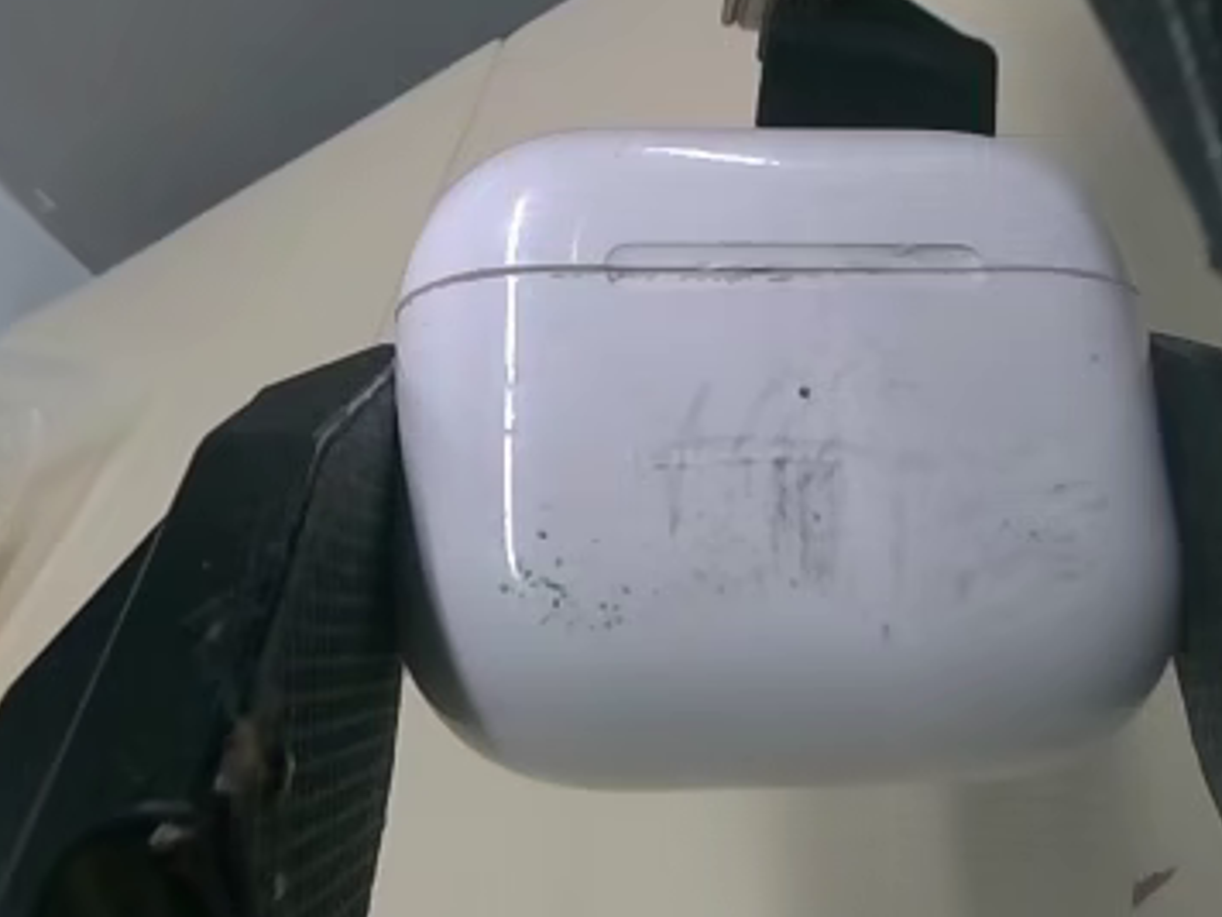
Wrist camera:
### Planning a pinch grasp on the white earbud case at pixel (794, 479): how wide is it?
4.9 cm.

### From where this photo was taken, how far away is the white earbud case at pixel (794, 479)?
8.2 cm.

